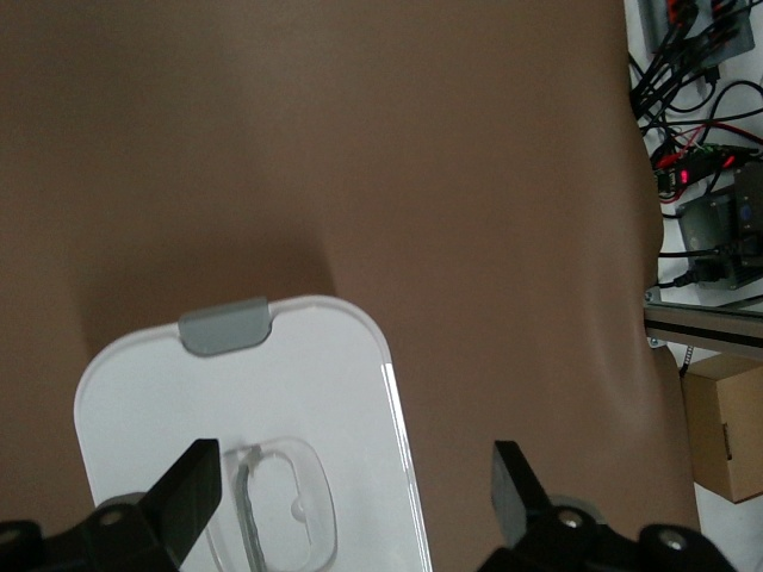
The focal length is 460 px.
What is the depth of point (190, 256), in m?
0.475
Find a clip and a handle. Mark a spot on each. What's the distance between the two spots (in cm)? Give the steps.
Clip: at (224, 323), depth: about 33.5 cm
Handle: at (283, 499), depth: about 35.5 cm
Difference in the image plane: about 14.3 cm
Depth difference = 35.5 - 33.5 = 2.0 cm
Straight-line distance = sqrt(difference in the image plane^2 + depth difference^2) = sqrt(14.3^2 + 2.0^2) = 14.4 cm
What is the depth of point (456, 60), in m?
0.526
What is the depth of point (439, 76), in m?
0.523
